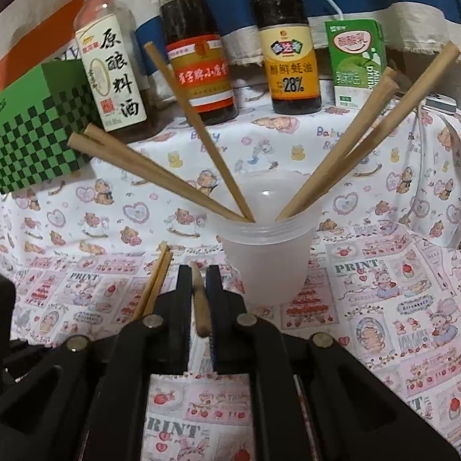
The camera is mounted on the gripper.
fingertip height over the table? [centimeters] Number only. 10.5
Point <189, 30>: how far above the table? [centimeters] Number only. 25.8
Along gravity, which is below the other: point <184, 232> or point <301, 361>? point <184, 232>
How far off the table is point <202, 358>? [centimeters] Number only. 0.0
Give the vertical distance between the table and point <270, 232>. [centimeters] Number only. 9.5
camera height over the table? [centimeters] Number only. 19.9
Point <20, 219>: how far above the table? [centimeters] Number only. 8.6
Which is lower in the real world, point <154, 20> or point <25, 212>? point <25, 212>
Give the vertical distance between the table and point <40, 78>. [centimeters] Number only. 25.7
